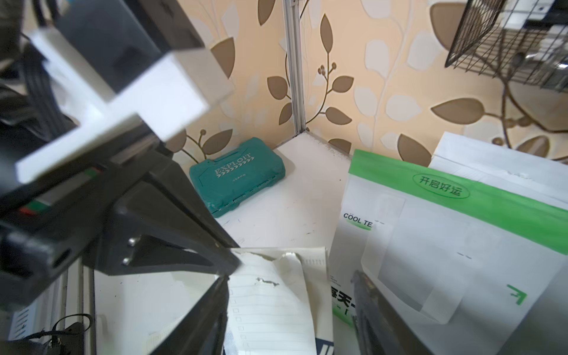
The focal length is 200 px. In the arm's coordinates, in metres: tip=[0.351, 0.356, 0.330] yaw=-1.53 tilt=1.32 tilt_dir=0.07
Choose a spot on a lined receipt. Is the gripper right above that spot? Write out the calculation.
Lined receipt: pixel (273, 334)
Where the gripper would land: (304, 344)
Offset right in the image ≈ -0.028 m
Offset up in the image ≈ 0.006 m
Image right, in the arm's axes = (cos(yaw), sin(yaw)) = (cos(-1.53), sin(-1.53)) = (0.041, -0.999)
Image up, in the arm's axes = (-sin(yaw), cos(yaw)) = (0.999, 0.041)
Move = offset right * image right + offset up * image up = -0.028 * (0.041, -0.999) + 0.006 * (0.999, 0.041) = (0.005, 0.028) m
New position = tip + move = (0.351, 0.356) + (0.005, 0.028) = (0.356, 0.384) m
Distance to move = sqrt(0.005^2 + 0.028^2) = 0.028 m
Lined up (within 0.02 m)? 0.028 >= 0.02, so no
